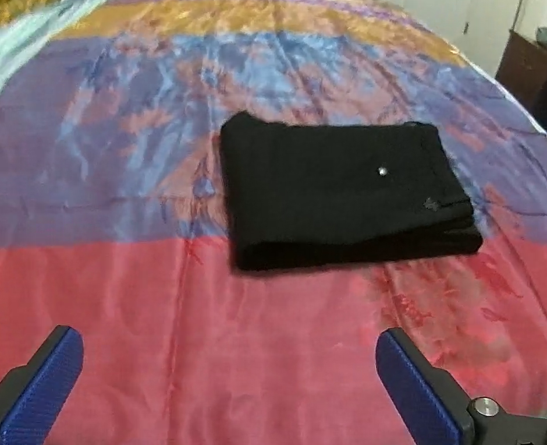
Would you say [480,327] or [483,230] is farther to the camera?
[483,230]

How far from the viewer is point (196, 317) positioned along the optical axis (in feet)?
1.01

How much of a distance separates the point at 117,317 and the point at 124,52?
0.65 m

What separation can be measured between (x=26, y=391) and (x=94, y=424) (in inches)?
8.06

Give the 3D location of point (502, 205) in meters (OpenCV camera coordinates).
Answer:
(0.358, -0.026, 0.476)

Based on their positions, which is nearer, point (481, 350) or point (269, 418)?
point (269, 418)

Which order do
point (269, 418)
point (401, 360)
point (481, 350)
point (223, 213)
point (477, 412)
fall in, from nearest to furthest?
point (477, 412) → point (401, 360) → point (269, 418) → point (481, 350) → point (223, 213)

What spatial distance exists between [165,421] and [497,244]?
44.3cm

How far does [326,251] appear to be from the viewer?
35.6cm

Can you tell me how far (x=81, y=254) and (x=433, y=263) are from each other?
1.278 feet

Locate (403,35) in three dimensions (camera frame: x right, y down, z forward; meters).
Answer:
(0.442, -0.603, 1.008)

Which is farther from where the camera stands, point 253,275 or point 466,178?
point 466,178

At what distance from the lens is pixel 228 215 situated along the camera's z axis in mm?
402

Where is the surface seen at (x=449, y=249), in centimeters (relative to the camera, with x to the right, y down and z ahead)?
(21.3, 3.1, 39.5)

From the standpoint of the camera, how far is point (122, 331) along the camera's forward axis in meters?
0.28

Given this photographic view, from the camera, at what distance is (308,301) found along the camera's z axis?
1.096 ft

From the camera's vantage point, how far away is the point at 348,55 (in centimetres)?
78.5

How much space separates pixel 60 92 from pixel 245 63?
1.225 ft

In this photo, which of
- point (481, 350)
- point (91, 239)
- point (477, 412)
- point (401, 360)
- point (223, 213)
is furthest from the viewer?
point (223, 213)

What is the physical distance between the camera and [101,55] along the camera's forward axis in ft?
2.24

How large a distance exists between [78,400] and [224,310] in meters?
0.15

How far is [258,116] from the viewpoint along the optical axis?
54.8 centimetres

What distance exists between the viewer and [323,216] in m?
0.37
